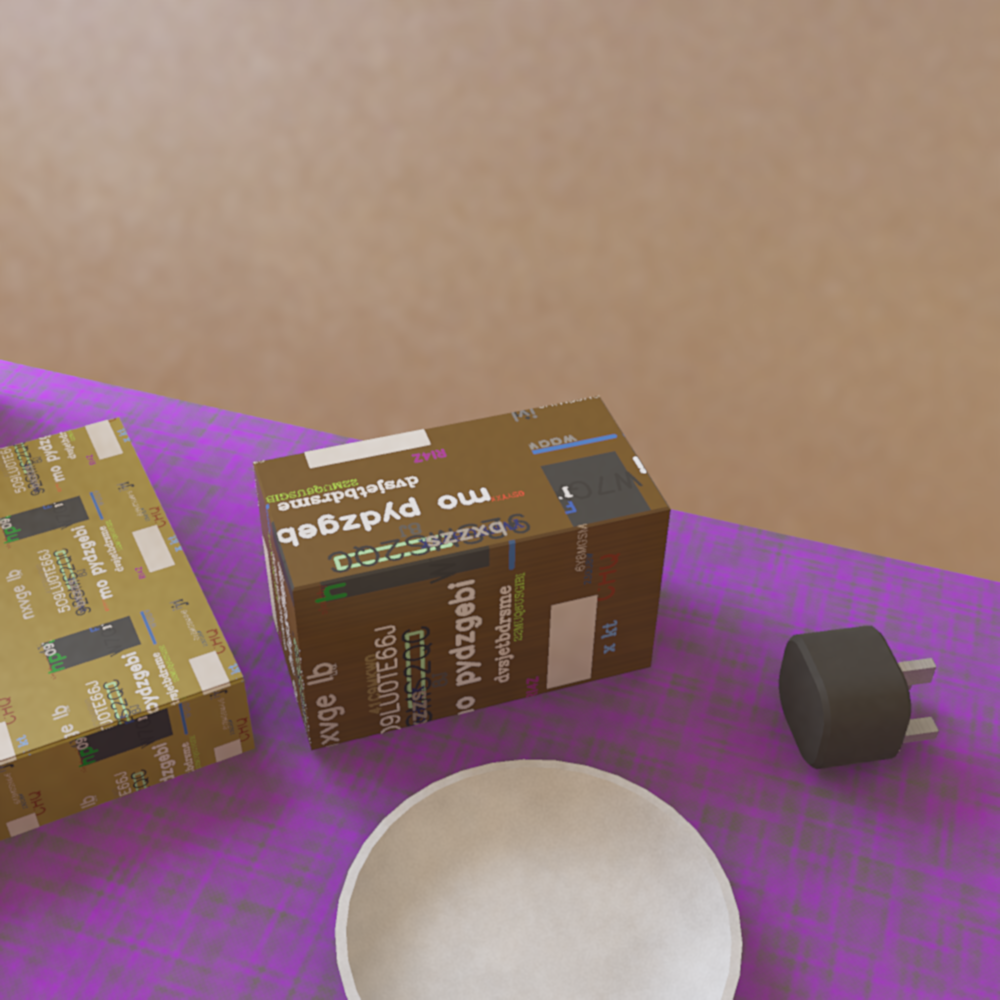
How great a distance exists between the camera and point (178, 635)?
47.1 centimetres

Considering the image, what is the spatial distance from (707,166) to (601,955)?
1.385ft

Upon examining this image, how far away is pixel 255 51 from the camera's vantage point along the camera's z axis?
74.3cm

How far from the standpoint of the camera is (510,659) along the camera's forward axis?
481mm

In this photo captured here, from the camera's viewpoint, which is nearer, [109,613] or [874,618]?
[109,613]

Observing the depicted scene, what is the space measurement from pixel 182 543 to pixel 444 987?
8.71 inches

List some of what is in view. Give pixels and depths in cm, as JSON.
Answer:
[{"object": "box", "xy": [460, 566], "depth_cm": 44.4}]

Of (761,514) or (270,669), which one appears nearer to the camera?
(270,669)

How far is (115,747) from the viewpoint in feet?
1.47

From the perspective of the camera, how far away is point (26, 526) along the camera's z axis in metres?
0.51

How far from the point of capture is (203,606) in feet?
1.58

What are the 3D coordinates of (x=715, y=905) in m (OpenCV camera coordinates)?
(0.064, 0.120, 0.416)

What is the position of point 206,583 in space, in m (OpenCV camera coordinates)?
(-0.113, 0.032, 0.540)

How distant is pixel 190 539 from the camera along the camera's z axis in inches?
21.97

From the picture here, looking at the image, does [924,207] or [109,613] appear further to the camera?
[924,207]

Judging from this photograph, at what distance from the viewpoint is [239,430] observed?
2.002 ft

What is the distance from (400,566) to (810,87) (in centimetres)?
35.8

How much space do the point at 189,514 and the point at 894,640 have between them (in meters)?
0.28
